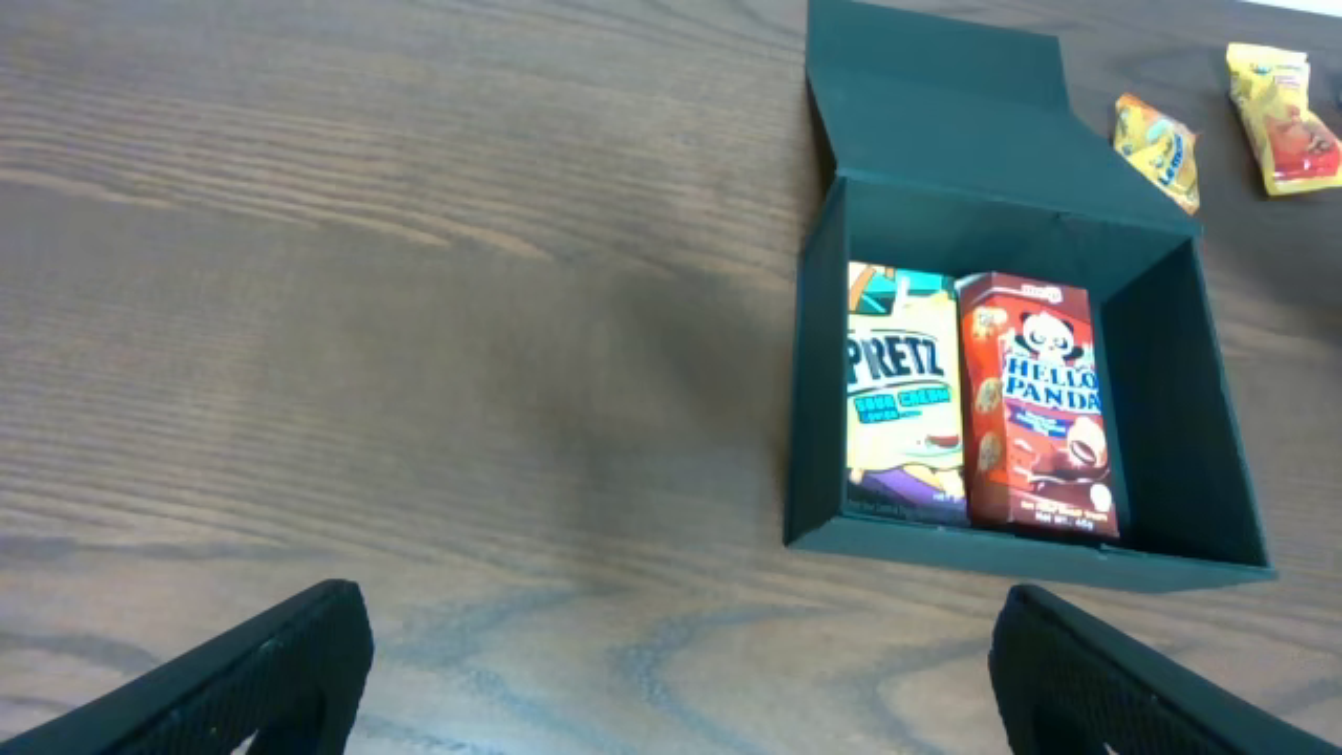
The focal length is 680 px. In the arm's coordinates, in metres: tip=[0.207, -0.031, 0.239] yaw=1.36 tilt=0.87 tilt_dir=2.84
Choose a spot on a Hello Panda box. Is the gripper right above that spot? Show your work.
Hello Panda box: at (1041, 489)
Spot straight below the gripper: (611, 660)
Gap right in the picture: about 0.201 m
Gap up in the picture: about 0.077 m
Picture right, in the arm's axes = (cos(yaw), sin(yaw)) = (cos(1.36), sin(1.36)) = (0.209, 0.978)
Picture up, in the arm's axes = (-sin(yaw), cos(yaw)) = (-0.978, 0.209)
Move = gap right * picture right + gap up * picture up = 0.201 * (0.209, 0.978) + 0.077 * (-0.978, 0.209) = (-0.033, 0.213) m
Target = tip + move = (0.207, -0.031) + (-0.033, 0.213) = (0.174, 0.182) m
Length of the move = sqrt((-0.033)^2 + 0.213^2) = 0.216 m
Lined up (within 0.02 m)? 0.216 >= 0.02, so no
